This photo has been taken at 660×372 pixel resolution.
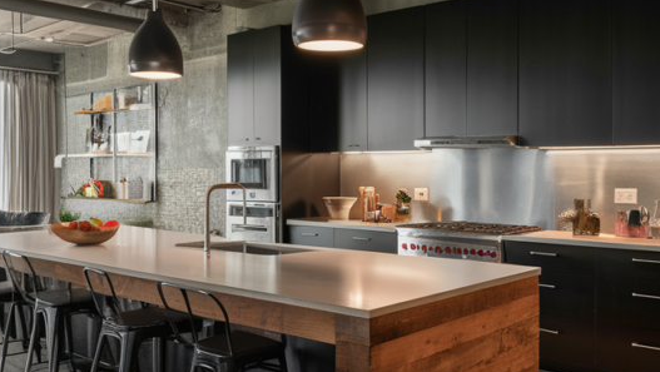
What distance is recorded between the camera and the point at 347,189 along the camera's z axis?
708cm

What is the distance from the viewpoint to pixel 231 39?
7168mm

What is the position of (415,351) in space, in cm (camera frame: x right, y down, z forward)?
(32, 62, 265)

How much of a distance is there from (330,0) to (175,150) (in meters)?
5.81

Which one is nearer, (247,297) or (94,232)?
(247,297)

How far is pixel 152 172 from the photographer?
29.3ft

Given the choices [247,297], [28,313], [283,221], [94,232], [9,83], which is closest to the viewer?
[247,297]

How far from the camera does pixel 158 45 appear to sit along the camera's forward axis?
13.7 feet

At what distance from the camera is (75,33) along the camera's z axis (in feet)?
30.1

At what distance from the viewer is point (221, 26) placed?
25.9 ft

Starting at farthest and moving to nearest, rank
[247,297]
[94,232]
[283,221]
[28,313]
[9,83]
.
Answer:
[9,83]
[283,221]
[28,313]
[94,232]
[247,297]

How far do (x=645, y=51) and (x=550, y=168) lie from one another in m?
1.16

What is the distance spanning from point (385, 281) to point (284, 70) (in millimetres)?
3976

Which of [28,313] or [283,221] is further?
[283,221]

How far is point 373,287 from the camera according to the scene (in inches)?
112

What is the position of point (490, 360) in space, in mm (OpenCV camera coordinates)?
(702, 766, 3110)

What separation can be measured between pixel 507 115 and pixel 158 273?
3.22 meters

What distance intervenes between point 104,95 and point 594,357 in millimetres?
7526

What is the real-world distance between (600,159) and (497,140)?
0.76 metres

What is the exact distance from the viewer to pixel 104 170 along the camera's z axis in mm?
9873

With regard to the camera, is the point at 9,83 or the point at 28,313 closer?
the point at 28,313

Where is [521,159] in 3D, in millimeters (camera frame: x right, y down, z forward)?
(1525, -208, 5712)

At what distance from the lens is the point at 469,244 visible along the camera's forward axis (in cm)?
525
